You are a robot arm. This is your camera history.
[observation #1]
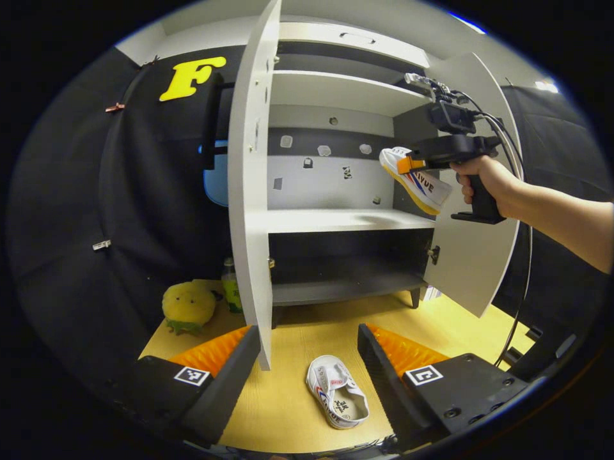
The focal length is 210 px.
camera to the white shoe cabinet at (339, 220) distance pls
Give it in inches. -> around 19.8 inches
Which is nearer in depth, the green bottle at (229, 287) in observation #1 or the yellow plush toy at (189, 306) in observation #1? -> the yellow plush toy
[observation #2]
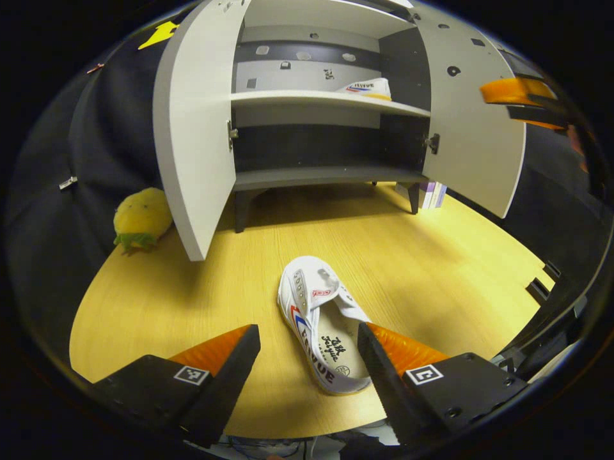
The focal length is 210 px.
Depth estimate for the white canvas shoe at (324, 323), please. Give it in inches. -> around 8.6 inches
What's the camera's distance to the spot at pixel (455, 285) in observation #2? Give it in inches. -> around 11.2 inches
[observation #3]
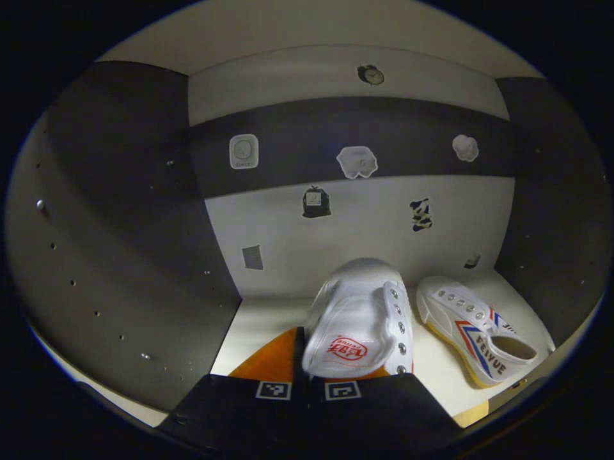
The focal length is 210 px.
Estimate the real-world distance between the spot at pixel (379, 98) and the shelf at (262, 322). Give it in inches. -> around 14.8 inches
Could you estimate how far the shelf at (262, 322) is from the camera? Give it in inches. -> around 10.7 inches
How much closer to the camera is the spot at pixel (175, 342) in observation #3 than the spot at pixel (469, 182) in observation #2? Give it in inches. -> 6.3 inches
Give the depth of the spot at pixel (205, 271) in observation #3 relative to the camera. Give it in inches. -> around 9.1 inches
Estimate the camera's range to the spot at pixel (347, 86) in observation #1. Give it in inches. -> around 17.6 inches
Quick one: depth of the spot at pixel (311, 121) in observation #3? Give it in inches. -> around 7.8 inches
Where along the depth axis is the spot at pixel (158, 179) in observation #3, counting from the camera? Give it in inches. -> around 6.2 inches
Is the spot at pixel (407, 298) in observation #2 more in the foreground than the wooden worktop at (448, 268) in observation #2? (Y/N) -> Y
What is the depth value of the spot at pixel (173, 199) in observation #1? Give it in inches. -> around 26.4 inches
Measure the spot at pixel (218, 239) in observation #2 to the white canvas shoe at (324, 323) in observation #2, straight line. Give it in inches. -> around 11.4 inches
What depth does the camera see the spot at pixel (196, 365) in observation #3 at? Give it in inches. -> around 6.1 inches
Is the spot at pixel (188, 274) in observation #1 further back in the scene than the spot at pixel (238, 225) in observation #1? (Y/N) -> Y
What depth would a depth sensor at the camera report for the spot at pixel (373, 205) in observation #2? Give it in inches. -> around 21.7 inches
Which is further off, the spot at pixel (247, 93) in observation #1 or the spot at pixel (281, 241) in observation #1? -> the spot at pixel (281, 241) in observation #1
